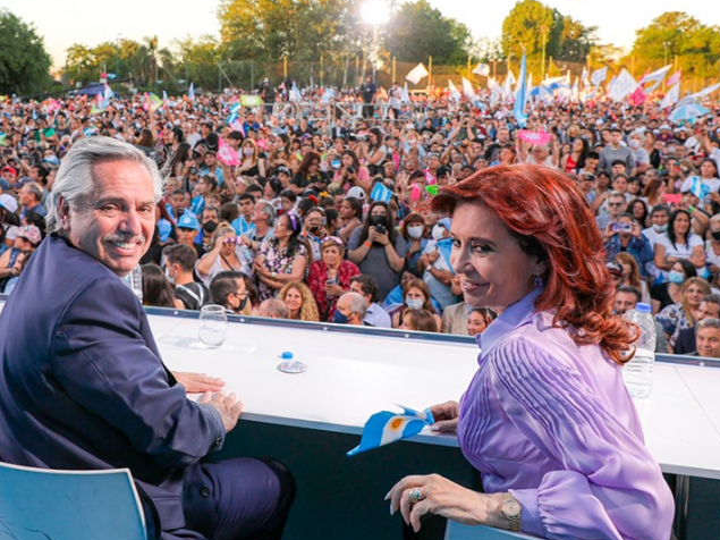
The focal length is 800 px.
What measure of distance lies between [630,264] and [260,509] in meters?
4.64

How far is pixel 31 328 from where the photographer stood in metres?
1.57

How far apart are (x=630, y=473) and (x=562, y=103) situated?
31739 millimetres

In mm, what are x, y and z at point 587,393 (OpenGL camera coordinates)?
(376, -204, -1349)

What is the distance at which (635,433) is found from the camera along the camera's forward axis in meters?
1.48

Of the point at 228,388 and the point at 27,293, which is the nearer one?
the point at 27,293

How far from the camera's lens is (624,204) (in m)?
8.03

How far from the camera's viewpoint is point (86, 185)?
5.83ft

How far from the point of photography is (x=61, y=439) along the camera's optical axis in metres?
1.60

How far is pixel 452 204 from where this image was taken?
1.64 meters

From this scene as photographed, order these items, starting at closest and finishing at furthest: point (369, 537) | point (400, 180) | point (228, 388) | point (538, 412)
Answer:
point (538, 412)
point (228, 388)
point (369, 537)
point (400, 180)

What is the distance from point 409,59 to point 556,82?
3112cm

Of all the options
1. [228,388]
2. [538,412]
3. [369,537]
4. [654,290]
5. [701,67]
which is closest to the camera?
[538,412]

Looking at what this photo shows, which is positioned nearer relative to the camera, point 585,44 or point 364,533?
point 364,533

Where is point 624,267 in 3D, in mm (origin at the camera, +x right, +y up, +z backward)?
(1912, 21, -5934)

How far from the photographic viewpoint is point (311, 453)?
9.66ft

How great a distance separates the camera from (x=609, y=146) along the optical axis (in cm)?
1202

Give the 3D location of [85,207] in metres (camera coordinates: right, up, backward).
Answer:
(-0.62, 0.14, -1.77)

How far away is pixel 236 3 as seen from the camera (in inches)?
1751

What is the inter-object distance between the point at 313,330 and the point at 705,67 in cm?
6766

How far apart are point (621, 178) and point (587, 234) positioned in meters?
8.26

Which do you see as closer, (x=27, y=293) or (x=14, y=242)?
(x=27, y=293)

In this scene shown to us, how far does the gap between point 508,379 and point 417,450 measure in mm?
1524
